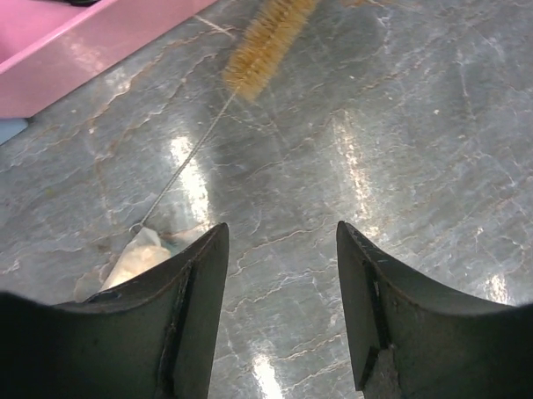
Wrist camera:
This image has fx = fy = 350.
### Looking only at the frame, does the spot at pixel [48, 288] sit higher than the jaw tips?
no

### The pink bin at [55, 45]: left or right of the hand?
left

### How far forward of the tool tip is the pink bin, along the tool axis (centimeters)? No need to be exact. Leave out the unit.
5

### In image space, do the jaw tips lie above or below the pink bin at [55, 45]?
below

